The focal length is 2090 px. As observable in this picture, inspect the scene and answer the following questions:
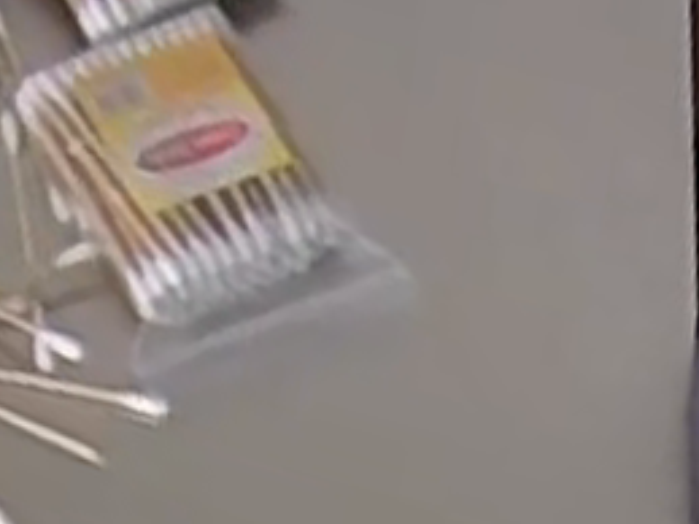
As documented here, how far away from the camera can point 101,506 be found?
46.5 centimetres

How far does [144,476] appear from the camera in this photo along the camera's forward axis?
468 mm

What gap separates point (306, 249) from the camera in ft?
1.607

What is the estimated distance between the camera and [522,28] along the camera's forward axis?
21.83 inches

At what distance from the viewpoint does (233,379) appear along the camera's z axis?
47.6 cm

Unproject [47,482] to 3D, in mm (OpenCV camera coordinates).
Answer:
(-68, 49, 469)

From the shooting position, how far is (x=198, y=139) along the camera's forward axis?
49.4 centimetres

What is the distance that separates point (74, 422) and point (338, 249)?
0.243ft

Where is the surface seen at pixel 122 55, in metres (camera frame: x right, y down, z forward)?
(-0.056, -0.051, 0.510)

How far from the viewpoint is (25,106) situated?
504 millimetres

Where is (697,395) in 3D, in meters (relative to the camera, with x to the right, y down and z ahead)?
(0.079, 0.030, 0.485)

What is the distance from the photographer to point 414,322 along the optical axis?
0.488 meters

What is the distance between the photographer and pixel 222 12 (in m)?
0.533
